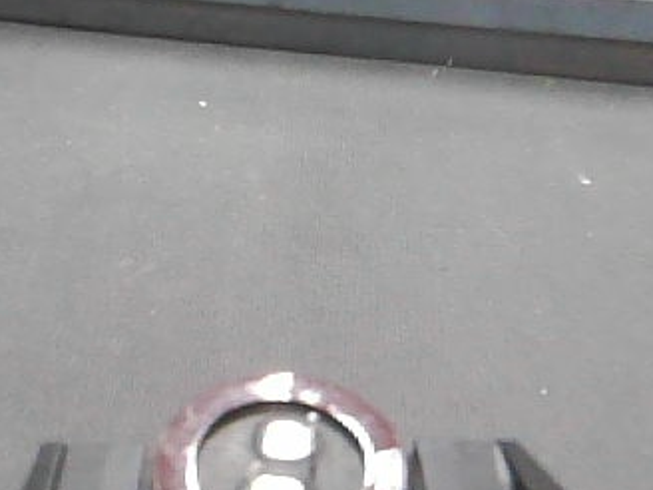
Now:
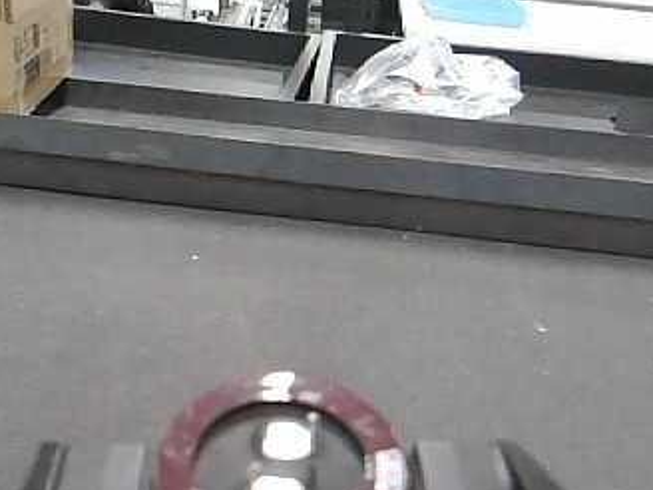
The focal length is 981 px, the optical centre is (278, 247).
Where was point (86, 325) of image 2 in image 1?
[83, 188]
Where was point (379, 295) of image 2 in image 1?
[405, 145]
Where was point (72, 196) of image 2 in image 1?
[65, 30]
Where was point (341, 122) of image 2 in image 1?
out of view
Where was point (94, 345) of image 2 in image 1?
[92, 212]
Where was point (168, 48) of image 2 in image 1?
out of view
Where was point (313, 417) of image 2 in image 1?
moved
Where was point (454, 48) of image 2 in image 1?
out of view
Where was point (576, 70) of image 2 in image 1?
out of view
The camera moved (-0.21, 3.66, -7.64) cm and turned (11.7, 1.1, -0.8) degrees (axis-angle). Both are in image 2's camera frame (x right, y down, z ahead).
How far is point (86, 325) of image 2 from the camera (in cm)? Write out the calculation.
Same point in image 1: (83, 188)
Lens distortion: small
Without the rotation = (83, 188) rotated by (-11.7, -1.1, 0.8) degrees = (61, 387)
Parallax in y = 387 - 325 = 62 px
Pixels from centre = 387 - 247 = 140 px
Depth = (focal length * move down - pixels from centre * move ahead) / parallax = (981 * 3.66 - 140 * (-7.64)) / 62 = (3590.46 - (-1069.6)) / 62 = 4660.06 / 62 = 75.2 cm
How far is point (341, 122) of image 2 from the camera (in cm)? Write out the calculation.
Same point in image 1: out of view, so can't triangulate
Depth: about 120.4 cm
